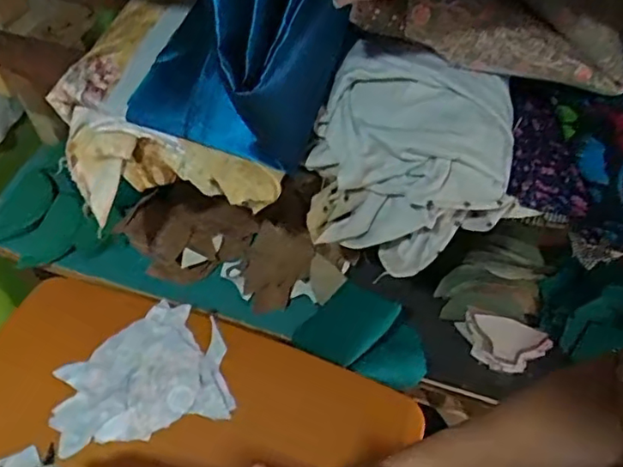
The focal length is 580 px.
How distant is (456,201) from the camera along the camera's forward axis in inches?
20.08

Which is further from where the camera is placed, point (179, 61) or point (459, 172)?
point (179, 61)

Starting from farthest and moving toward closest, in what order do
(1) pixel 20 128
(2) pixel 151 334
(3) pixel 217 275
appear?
(1) pixel 20 128 > (3) pixel 217 275 > (2) pixel 151 334

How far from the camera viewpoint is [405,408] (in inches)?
23.89

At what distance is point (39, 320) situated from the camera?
3.001 ft

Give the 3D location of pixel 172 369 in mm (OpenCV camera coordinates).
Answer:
(-146, 143, 612)

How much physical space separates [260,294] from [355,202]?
0.27m

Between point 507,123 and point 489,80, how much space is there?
1.72 inches

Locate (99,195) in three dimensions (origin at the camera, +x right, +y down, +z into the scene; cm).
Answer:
(-22.7, -4.1, 62.5)

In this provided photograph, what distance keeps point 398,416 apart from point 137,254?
428mm

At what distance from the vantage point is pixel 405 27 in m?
0.52

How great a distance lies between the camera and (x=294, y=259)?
794mm

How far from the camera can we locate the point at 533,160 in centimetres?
55.0

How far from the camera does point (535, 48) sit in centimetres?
50.8

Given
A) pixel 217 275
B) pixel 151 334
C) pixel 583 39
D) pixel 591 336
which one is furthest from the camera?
pixel 217 275

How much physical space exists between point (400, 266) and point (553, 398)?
9.68 inches

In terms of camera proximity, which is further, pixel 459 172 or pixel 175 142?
pixel 175 142

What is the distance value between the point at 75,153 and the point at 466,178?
1.307 feet

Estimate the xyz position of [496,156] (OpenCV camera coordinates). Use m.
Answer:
(0.165, -0.068, 0.518)

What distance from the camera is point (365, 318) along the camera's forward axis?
73.7cm

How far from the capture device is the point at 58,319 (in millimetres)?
918

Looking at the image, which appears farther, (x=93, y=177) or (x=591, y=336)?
(x=591, y=336)

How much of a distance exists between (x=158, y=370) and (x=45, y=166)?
440mm
